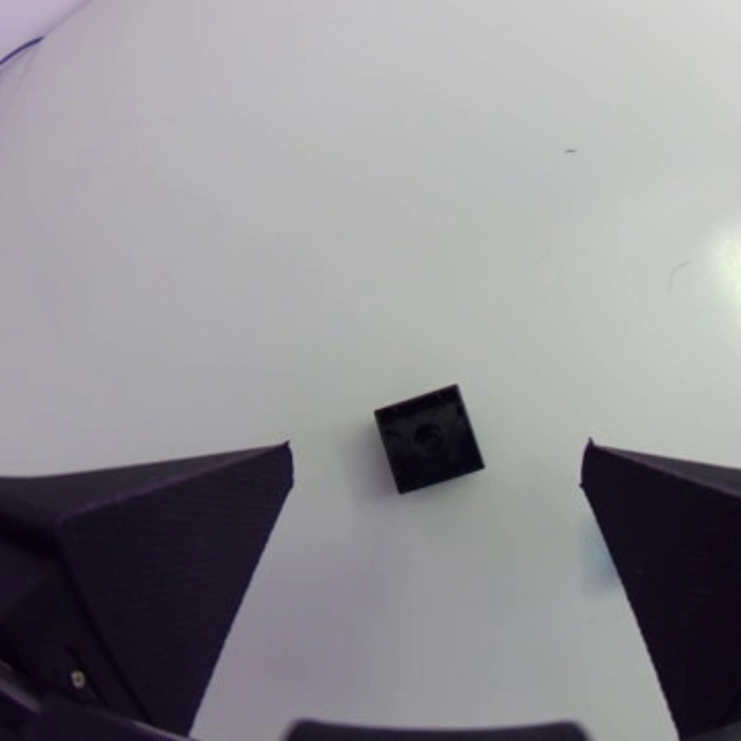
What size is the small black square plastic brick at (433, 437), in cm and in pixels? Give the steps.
Physical span ≈ 3.1 cm
Edges: (387, 452), (470, 426)
Span in the image = √((470 − 387)² + (452 − 426)²) = 87 px
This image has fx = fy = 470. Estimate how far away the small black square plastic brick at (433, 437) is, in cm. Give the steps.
Depth = focal length × physical span / span in the image = 470 × 3.1 / 87 = 16.7 cm
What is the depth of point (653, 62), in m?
0.23
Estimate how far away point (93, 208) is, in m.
0.23
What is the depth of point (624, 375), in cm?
18.1
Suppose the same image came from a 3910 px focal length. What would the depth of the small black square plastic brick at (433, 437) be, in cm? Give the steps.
Depth = focal length × physical span / span in the image = 3910 × 3.1 / 87 = 139.3 cm
